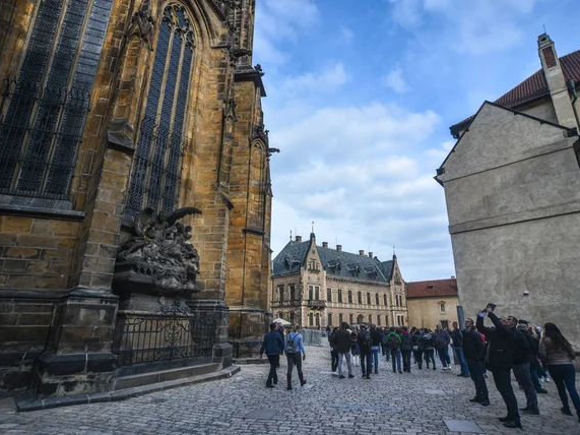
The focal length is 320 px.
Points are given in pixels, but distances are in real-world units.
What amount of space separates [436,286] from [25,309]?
58.7m

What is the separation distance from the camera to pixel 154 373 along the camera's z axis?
7153mm

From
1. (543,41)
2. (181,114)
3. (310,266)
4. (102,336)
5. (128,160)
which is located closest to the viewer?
(102,336)

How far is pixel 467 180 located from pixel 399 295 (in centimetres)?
4562

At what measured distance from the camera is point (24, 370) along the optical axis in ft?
20.7

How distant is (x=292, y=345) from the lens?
790 cm

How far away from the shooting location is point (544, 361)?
5866mm

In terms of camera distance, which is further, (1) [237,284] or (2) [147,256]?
(1) [237,284]

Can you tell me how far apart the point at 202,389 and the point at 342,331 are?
4.61 meters

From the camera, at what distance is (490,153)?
50.4ft

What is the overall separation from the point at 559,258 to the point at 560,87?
928 centimetres

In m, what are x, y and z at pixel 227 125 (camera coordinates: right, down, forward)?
(-2.37, -3.46, 12.10)

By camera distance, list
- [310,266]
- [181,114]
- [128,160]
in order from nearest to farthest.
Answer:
[128,160] → [181,114] → [310,266]

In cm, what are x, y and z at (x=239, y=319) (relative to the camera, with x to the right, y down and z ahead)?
(-199, 399, 1257)

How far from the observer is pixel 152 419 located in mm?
4741

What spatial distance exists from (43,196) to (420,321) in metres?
59.1

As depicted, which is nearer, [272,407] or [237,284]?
[272,407]

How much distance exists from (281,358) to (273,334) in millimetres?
10237

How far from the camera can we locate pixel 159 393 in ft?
21.3

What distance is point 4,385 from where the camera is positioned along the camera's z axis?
19.8ft

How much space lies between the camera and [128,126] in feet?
25.1

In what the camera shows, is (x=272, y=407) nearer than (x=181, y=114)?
Yes

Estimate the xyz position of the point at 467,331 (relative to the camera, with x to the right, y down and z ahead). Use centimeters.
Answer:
(408, 262, 737)
